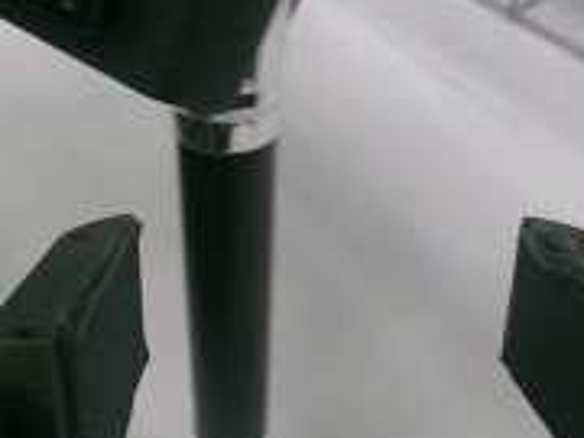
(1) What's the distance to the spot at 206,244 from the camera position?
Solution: 11.8 cm
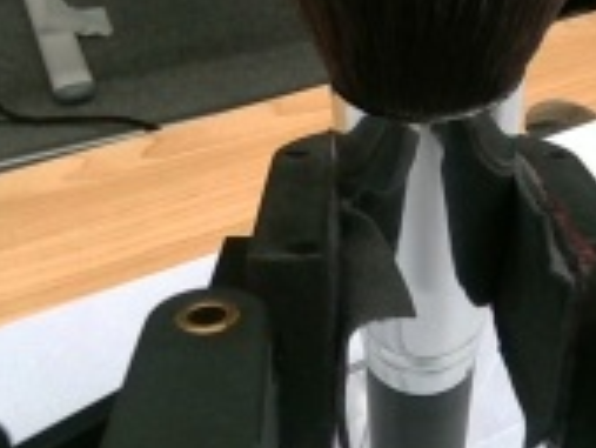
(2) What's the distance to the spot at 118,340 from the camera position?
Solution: 30.2 cm
